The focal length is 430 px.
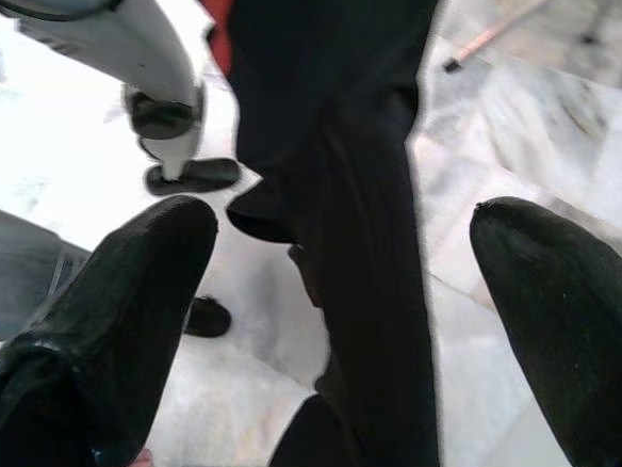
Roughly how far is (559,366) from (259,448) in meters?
0.769

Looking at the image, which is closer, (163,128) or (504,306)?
(504,306)

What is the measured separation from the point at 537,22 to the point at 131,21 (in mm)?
975

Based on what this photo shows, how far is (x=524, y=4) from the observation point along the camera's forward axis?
0.998 meters

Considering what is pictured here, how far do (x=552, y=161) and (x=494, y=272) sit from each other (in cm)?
97.5

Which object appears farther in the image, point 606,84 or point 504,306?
point 606,84

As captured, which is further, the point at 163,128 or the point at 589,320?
the point at 163,128

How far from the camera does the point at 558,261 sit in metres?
0.073

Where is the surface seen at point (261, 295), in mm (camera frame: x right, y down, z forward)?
(-94, 118, 811)

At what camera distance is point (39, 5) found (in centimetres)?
31.7

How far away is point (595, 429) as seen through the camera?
0.066 metres

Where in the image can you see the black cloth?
(339, 141)

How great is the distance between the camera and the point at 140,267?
0.224ft

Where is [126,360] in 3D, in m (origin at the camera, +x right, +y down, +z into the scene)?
(-0.028, 0.019, 0.063)

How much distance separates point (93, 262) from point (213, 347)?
761mm

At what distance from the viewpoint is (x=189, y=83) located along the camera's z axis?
0.470 metres

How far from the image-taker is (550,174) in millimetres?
918

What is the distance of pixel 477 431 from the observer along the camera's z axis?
0.784 metres
